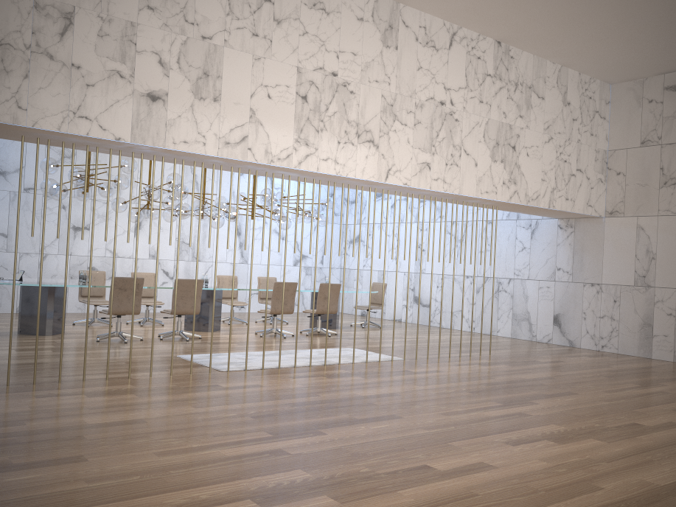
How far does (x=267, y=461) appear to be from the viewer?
4399 mm

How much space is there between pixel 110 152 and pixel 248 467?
4.06m

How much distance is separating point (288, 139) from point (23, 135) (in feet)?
9.54

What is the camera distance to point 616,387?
26.9 feet

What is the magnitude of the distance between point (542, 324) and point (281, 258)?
7123 millimetres

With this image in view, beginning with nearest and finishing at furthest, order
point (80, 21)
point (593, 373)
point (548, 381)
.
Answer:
point (80, 21) < point (548, 381) < point (593, 373)

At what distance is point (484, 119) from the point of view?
1013 cm

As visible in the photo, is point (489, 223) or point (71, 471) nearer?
point (71, 471)

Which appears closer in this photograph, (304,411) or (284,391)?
(304,411)

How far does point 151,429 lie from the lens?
16.5 ft

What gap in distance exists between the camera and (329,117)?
27.3 feet

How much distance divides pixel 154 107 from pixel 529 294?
9.13 meters

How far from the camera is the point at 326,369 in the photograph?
838cm

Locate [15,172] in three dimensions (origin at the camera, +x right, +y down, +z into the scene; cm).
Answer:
(-663, -167, 1341)

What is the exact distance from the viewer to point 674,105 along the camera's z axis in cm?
1131

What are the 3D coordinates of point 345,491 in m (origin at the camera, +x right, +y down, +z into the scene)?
(0.04, 1.42, 3.91)

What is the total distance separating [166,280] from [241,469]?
11761 mm

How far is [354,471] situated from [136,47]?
4.90 metres

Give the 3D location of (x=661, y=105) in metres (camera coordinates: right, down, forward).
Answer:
(5.68, -2.60, 11.49)

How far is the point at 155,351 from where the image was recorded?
9199mm

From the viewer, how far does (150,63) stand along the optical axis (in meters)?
6.89

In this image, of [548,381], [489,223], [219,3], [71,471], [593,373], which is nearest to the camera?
[71,471]

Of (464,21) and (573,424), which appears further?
(464,21)
